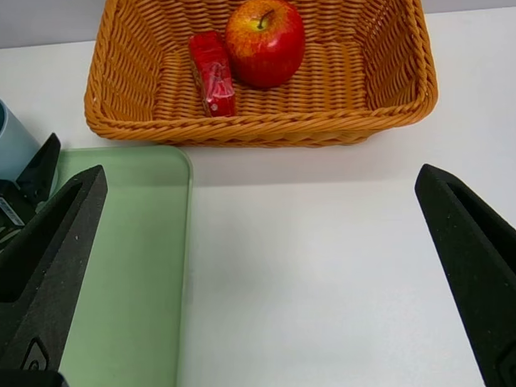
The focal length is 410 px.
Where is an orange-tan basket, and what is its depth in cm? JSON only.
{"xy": [359, 91], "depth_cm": 41.8}
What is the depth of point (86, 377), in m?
0.344
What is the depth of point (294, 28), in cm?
37.5
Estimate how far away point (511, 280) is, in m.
0.082
